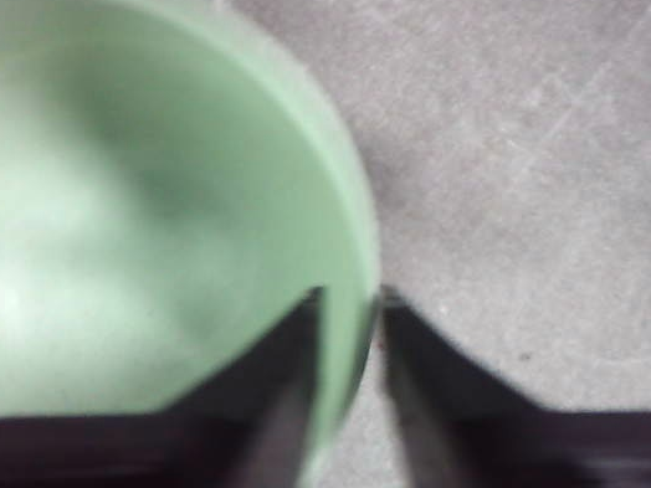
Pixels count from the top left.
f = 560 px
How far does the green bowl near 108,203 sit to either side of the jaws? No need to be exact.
81 millimetres to the left

